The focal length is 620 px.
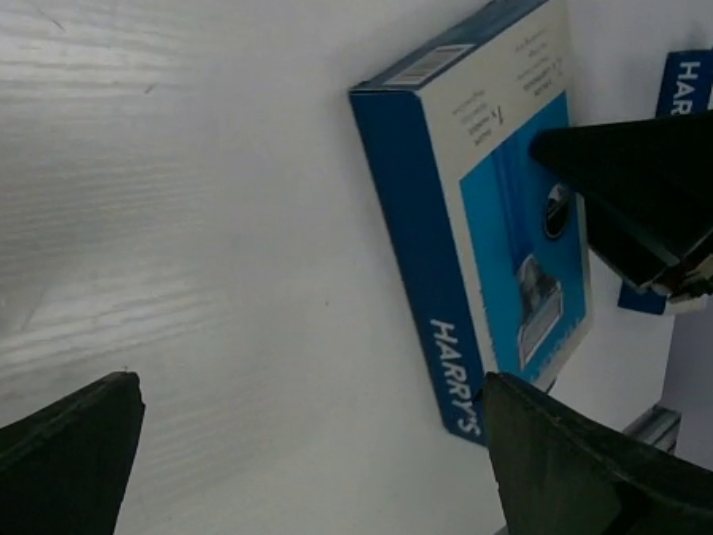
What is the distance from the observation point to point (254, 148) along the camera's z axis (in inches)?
8.40

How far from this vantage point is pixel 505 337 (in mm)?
298

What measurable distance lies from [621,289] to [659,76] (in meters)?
0.16

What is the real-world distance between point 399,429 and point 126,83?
0.662ft

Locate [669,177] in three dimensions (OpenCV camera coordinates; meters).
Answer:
(0.128, -0.037, 0.260)

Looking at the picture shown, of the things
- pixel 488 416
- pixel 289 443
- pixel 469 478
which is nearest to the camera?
pixel 488 416

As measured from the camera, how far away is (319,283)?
0.25m

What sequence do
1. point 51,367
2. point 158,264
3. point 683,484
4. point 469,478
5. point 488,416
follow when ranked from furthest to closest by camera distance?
1. point 469,478
2. point 158,264
3. point 51,367
4. point 488,416
5. point 683,484

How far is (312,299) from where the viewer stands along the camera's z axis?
24.5cm

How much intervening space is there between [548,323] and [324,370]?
139mm

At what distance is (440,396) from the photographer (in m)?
0.32

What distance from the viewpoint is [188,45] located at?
0.19 m

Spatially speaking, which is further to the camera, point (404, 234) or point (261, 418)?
point (404, 234)

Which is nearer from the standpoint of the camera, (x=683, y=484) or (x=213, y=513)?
(x=683, y=484)

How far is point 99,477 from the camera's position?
0.12 meters

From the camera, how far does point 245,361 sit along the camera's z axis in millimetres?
225

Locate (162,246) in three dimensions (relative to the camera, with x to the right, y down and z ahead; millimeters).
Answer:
(-61, -6, 193)

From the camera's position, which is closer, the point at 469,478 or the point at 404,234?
the point at 404,234

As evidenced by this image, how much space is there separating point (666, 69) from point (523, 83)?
10.14 inches

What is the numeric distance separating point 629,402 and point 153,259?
0.49 metres

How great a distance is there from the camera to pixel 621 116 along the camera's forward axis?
1.405 ft

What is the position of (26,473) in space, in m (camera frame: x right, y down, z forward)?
(-0.051, 0.032, 0.091)

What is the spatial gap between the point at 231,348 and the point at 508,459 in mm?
120
